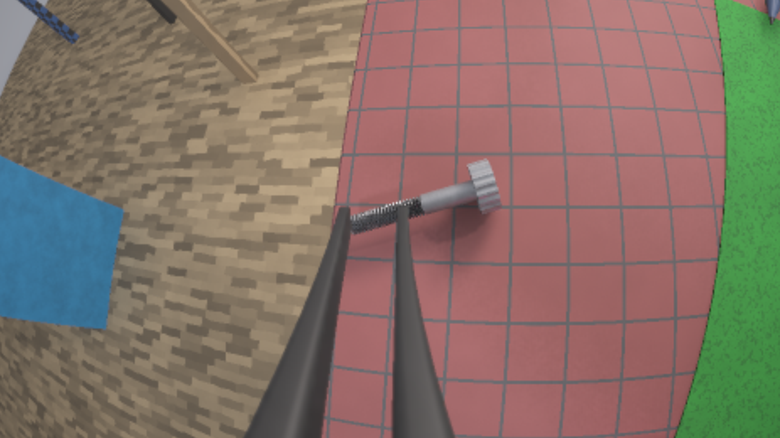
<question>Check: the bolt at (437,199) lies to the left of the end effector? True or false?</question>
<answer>false</answer>
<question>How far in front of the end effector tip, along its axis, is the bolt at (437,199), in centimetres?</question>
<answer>5.4 cm</answer>
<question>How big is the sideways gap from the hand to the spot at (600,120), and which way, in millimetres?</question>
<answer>right: 110 mm</answer>
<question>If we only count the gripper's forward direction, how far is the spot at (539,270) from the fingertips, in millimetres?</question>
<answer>33 mm</answer>
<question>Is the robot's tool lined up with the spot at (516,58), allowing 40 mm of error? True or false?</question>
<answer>false</answer>
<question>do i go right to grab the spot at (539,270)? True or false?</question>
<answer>true</answer>
